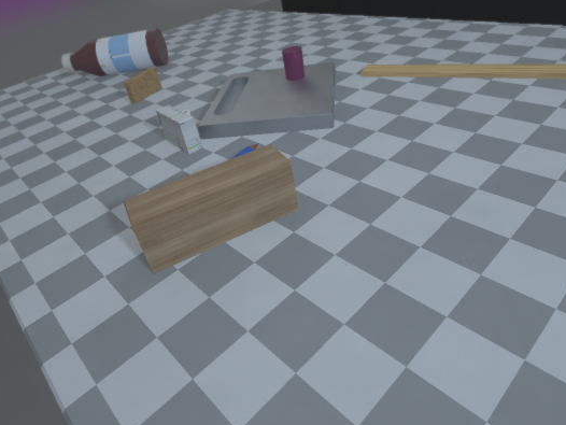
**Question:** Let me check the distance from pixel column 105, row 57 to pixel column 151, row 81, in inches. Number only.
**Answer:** 5.4

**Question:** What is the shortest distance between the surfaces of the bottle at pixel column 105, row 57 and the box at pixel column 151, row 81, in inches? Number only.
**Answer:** 3.2

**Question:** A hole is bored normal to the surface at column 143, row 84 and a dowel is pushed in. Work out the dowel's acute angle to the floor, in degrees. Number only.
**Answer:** 0

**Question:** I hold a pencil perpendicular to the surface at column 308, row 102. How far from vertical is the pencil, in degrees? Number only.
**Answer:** 0

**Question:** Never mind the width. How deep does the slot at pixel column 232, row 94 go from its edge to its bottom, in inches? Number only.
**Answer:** 0.3

